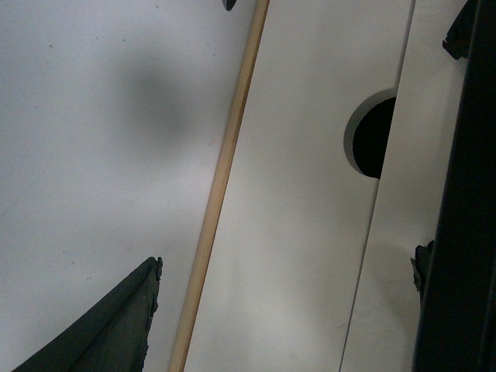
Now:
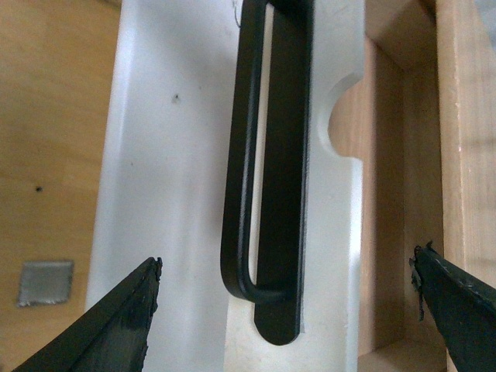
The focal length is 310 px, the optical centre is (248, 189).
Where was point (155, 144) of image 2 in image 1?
[30, 14]
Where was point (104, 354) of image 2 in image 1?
on the gripper
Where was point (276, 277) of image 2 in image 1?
moved
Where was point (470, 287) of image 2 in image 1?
on the gripper
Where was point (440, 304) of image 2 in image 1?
on the gripper
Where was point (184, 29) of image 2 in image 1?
out of view
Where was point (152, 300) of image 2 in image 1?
on the gripper
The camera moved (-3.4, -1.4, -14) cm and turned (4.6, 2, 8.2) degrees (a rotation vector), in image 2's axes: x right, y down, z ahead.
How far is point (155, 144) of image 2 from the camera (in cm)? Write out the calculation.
Match in image 1: (30, 14)
Lens distortion: small
Without the rotation = (30, 14) rotated by (-4.6, -2, -8.2) degrees = (1, 74)
Disparity in x = 1 - 155 = -154 px
Pixels from centre = 1 - 248 = -247 px
Depth = (focal length · move right - pixels from centre · move ahead) / disparity = (310 · (-3.4) - (-247) · (-14)) / (-154) = (-1054 - 3458) / (-154) = -4512 / (-154) = 29.3 cm
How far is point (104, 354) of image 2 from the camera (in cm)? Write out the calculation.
Match in image 1: it moves with the camera, so can't triangulate
Depth ≈ 7.0 cm
